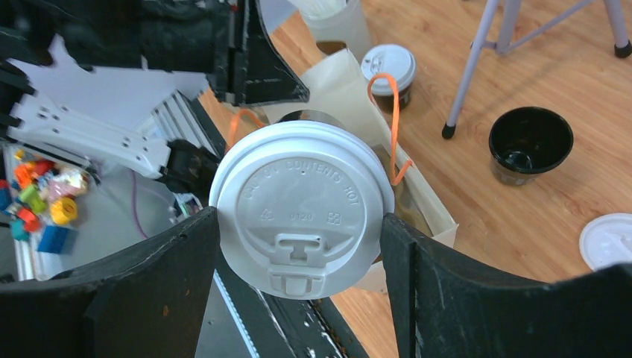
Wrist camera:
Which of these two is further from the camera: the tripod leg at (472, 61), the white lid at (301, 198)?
The tripod leg, by depth.
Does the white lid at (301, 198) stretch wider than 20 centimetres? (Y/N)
N
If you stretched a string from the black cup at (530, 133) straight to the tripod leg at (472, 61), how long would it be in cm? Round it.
Approximately 13 centimetres.
